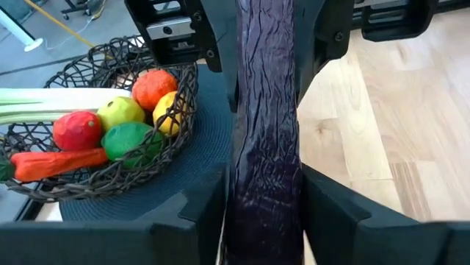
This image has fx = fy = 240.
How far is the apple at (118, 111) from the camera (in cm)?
36.0
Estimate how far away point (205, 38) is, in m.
0.156
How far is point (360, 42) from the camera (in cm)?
41.0
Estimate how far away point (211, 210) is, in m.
0.074
